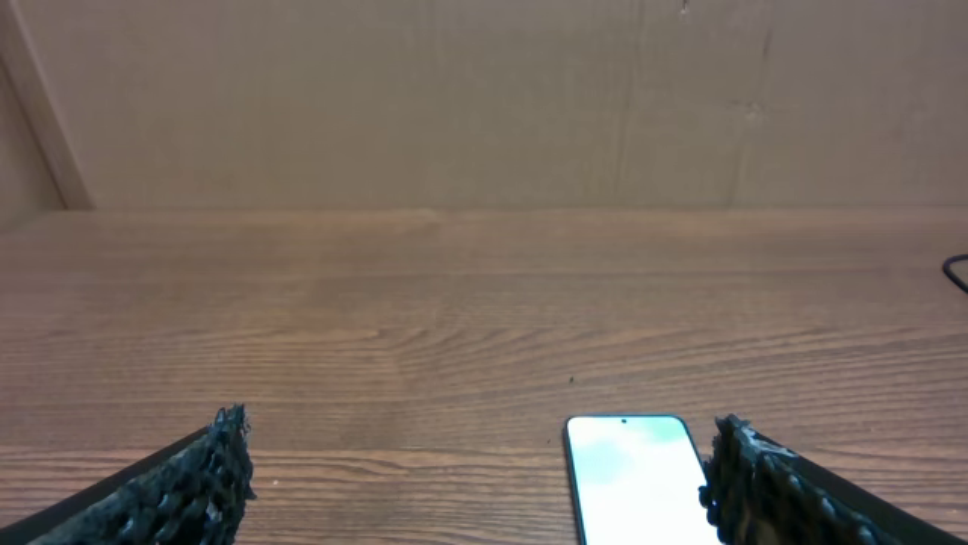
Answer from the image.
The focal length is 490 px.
In the left-right direction, how far is the phone from the fingers in millimetres? Positive means right.
+86
How far is the phone beyond where the jaws currently end, along the gripper axis in millimetres?
138
